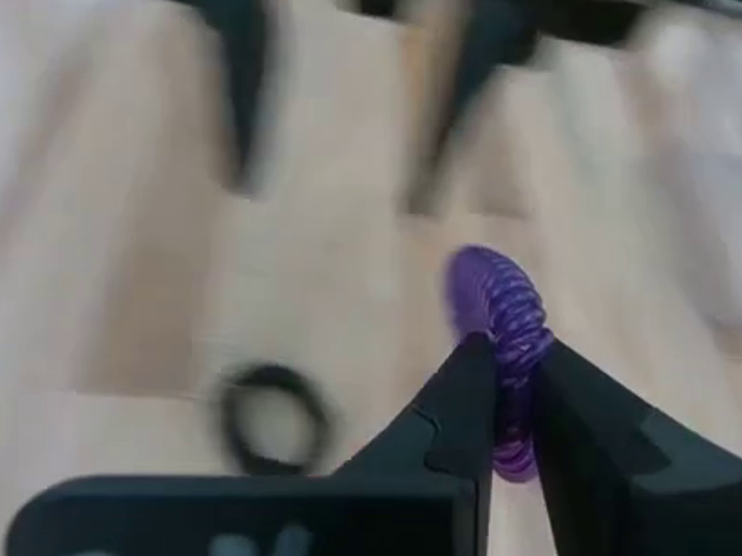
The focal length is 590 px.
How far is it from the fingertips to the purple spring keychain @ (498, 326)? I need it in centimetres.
0.9 centimeters
